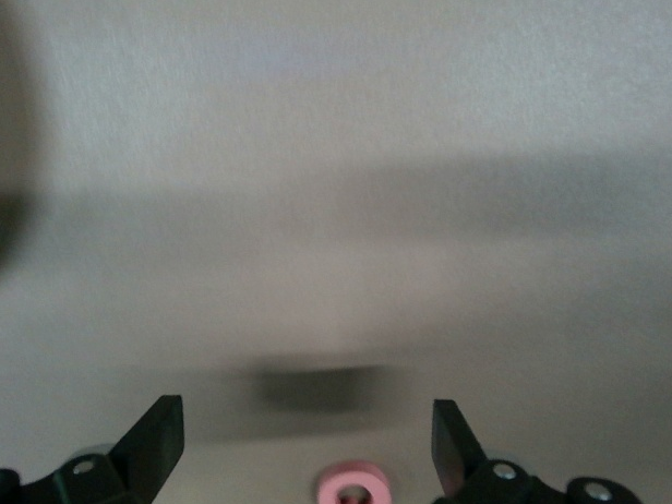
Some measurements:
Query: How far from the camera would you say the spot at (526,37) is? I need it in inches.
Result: 5.9 in
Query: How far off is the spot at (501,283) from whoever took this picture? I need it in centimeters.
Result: 17.0 cm
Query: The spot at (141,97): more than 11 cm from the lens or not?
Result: yes
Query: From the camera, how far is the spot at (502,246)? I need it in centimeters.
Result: 16.7 cm
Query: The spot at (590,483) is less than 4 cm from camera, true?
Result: no
